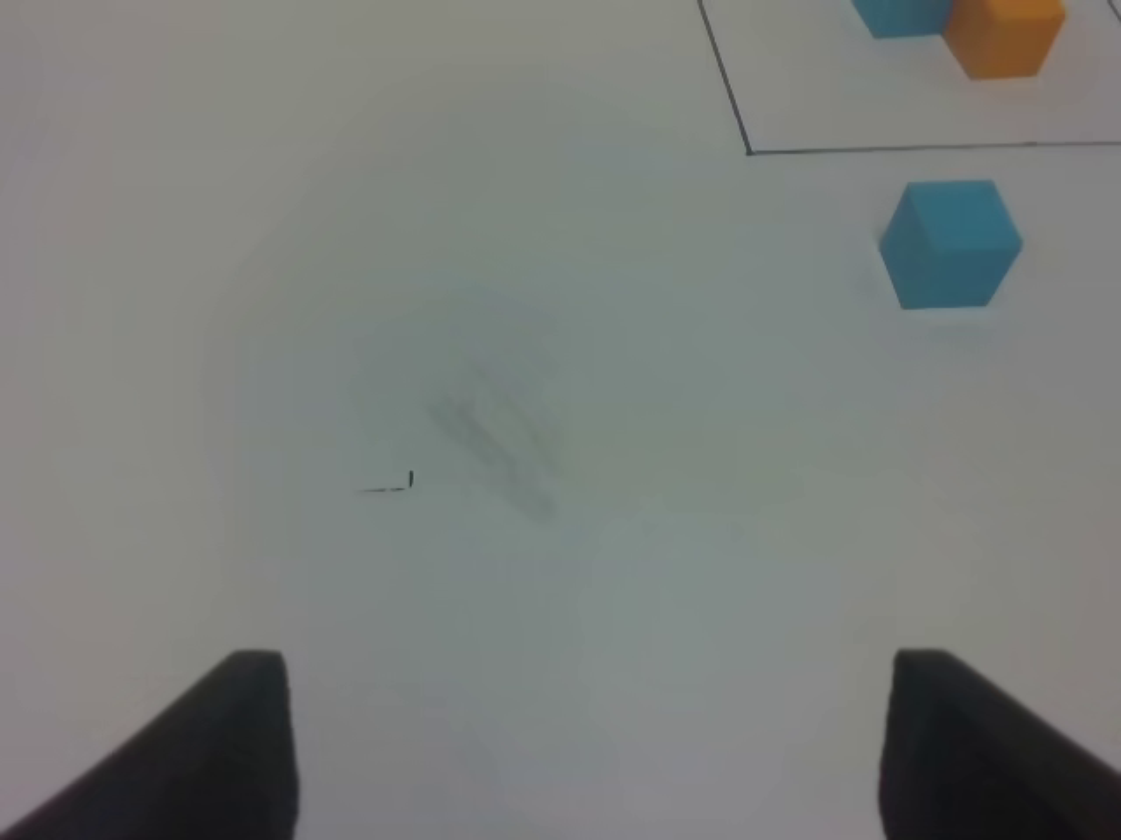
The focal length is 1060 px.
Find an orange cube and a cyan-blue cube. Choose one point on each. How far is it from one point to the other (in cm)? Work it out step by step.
Orange cube: pixel (1002, 39), depth ≈ 55.2 cm
Cyan-blue cube: pixel (951, 244), depth ≈ 44.9 cm
Difference across the image ≈ 13.7 cm
Depth difference = 55.2 - 44.9 = 10.3 cm
Straight-line distance = √(difference across the image² + depth difference²) = √(13.7² + 10.3²) = 17.1 cm
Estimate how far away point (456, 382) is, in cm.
43.2
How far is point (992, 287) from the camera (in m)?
0.464
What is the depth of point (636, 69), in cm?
55.6
